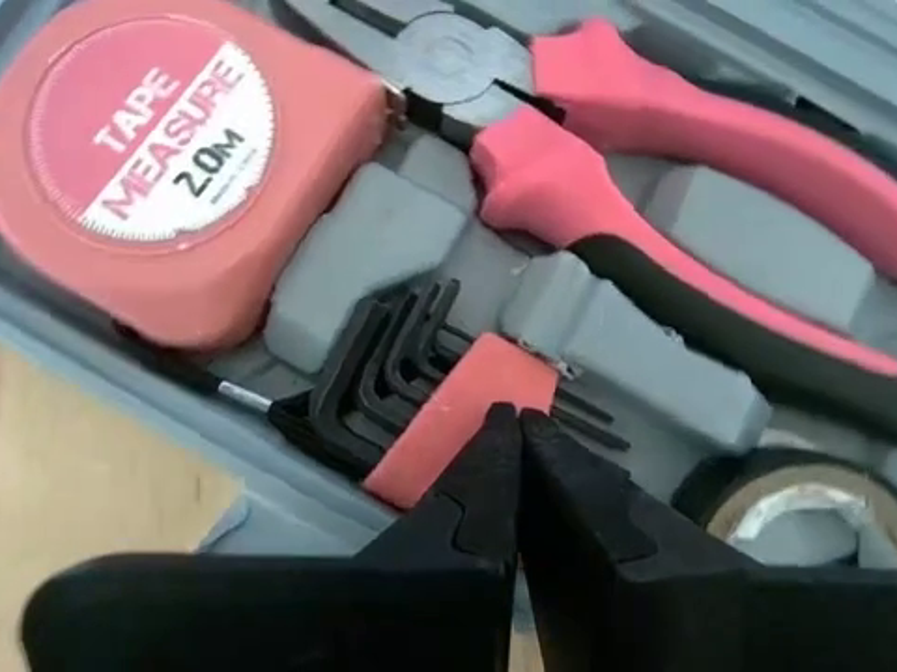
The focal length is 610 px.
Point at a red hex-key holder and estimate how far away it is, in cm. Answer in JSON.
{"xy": [438, 428], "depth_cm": 10.2}
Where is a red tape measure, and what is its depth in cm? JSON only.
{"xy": [122, 168], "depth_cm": 10.2}
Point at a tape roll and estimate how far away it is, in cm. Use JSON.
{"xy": [804, 523], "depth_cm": 10.9}
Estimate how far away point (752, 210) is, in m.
0.12
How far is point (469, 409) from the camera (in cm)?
10.4
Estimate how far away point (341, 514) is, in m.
0.10
